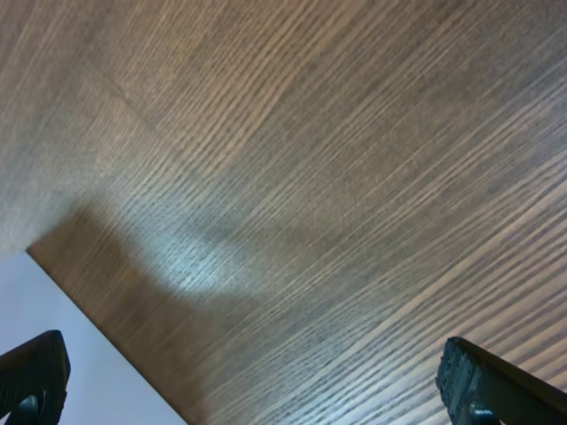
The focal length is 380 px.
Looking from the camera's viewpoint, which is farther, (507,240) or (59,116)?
(59,116)

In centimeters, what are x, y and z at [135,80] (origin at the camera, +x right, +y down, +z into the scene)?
(-8.3, -7.3, 20.8)

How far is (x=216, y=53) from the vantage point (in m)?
0.195

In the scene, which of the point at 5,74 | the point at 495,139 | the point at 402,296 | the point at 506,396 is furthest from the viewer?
the point at 5,74

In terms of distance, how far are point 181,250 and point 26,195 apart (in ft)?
0.381

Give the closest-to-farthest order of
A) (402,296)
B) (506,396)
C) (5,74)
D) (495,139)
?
(506,396)
(495,139)
(402,296)
(5,74)

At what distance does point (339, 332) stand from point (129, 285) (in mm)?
135

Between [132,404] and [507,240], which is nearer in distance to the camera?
[507,240]

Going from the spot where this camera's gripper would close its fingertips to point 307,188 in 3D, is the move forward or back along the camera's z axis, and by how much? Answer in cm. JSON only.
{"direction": "forward", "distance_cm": 10.7}

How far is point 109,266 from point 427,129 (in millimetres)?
204

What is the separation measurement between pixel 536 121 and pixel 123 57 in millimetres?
207

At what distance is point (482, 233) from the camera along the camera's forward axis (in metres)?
0.189

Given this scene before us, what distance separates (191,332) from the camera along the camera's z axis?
0.240 metres

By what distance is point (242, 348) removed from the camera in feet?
0.769

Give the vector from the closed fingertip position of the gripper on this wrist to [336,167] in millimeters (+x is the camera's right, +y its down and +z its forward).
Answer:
(32, -57, 101)

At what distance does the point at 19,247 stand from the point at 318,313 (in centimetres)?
21.0

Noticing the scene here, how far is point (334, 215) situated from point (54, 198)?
0.588 feet

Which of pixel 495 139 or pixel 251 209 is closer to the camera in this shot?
pixel 495 139

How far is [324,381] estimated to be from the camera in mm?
228

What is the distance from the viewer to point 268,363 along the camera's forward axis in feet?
0.764

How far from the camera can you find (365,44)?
0.179 m

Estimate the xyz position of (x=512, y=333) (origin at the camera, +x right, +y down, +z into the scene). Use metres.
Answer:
(0.114, 0.061, 0.198)

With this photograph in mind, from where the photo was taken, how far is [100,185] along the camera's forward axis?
229mm

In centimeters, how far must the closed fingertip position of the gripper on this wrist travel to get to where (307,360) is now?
14.4

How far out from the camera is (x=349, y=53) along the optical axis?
182 millimetres

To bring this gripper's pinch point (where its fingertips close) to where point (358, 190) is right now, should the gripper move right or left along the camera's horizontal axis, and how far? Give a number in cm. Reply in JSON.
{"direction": "right", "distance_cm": 4.4}

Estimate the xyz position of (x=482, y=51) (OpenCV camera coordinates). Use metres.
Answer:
(0.086, -0.070, 0.171)
